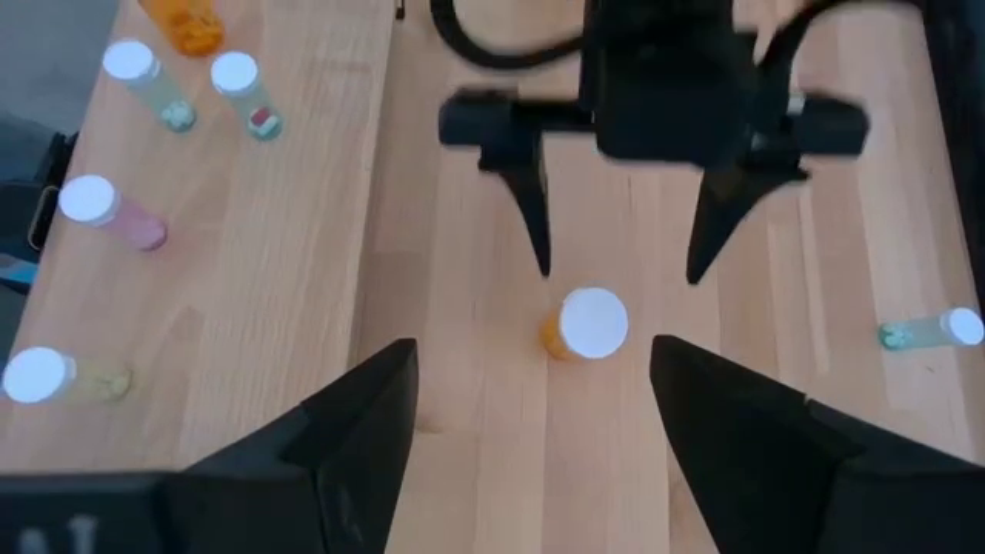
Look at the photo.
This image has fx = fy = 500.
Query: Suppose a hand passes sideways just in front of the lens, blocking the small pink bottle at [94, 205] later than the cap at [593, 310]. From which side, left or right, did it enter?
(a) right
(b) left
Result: (a)
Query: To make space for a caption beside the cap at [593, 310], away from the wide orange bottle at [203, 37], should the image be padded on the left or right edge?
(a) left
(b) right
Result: (b)
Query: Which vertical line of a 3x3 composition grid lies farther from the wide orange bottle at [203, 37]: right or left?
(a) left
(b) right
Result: (b)
